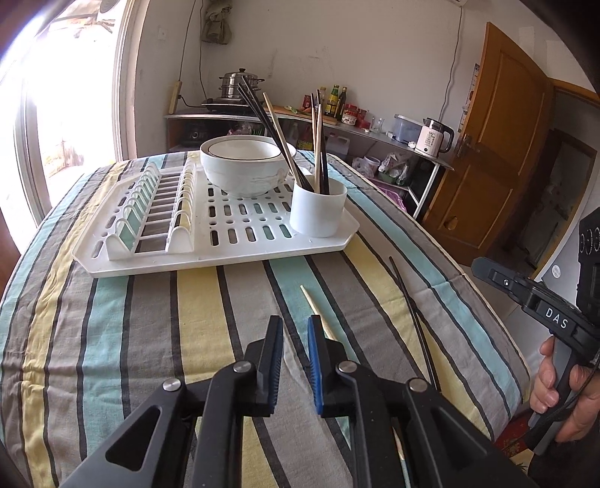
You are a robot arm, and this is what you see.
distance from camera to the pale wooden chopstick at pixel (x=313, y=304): 224 mm
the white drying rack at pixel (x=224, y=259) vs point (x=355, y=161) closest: The white drying rack at pixel (x=224, y=259)
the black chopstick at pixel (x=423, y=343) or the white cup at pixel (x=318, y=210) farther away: The white cup
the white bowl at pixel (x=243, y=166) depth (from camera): 280 mm
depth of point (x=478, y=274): 156 mm
